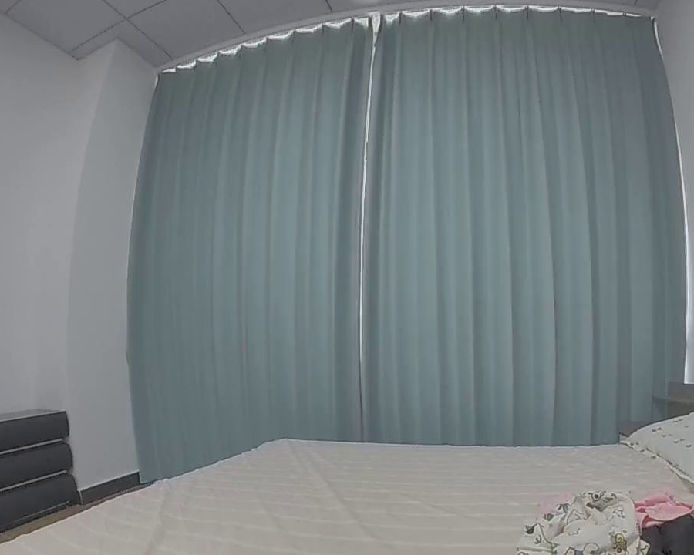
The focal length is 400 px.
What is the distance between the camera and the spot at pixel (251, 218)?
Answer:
approximately 246 cm
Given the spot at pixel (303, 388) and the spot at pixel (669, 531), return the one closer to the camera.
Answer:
the spot at pixel (669, 531)
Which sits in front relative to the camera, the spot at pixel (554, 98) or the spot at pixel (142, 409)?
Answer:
the spot at pixel (554, 98)
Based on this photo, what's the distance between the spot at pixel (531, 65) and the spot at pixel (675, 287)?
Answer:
approximately 147 cm
